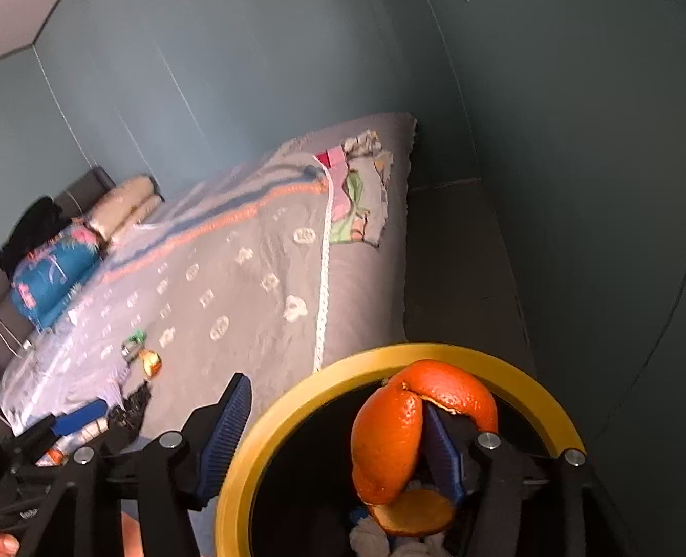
What's the camera depth reading for the orange peel at (394, 441)?
Estimated at 3.8 inches.
Of pixel (474, 50) and pixel (599, 329), which sits deeper in the scene?
I'd go with pixel (474, 50).
i need the depth for pixel (275, 281)
I'd say 21.0 inches.
Please determine whether pixel (65, 240) is closer to the camera than pixel (296, 525). Yes or no?
no
Let me know whether pixel (159, 276) is farther from the camera than 20 inches. Yes or no?
yes
What is the depth value of pixel (566, 357)?
Maybe 17.9 inches.
